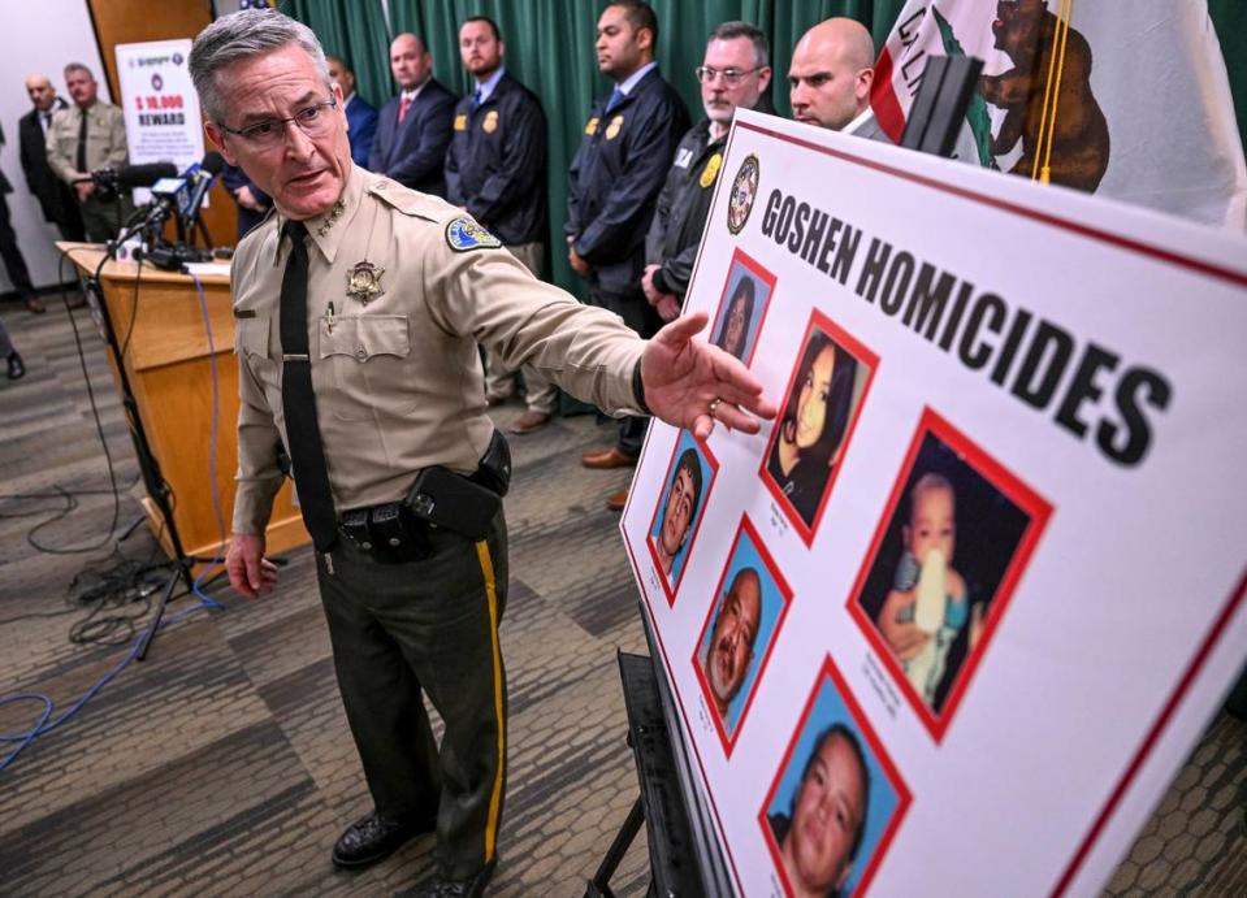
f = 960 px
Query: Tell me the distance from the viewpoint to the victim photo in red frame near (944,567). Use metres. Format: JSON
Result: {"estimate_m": 0.727}
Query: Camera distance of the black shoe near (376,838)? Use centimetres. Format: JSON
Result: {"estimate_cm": 189.2}
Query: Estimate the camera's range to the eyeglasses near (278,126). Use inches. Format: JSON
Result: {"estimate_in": 52.8}
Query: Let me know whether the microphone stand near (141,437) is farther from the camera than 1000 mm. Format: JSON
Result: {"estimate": true}
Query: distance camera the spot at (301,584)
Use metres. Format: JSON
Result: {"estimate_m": 2.892}
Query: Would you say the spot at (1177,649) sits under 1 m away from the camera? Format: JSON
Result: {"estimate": true}
